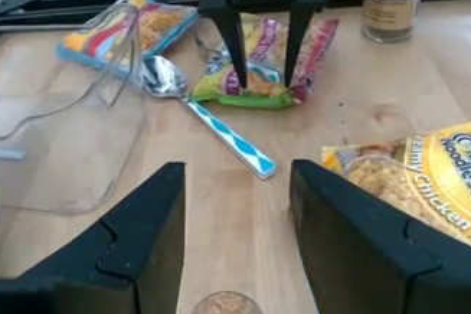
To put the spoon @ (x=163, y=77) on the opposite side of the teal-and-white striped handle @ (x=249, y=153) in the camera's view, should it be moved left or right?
right

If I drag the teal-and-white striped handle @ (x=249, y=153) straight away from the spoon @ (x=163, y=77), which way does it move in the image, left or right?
right

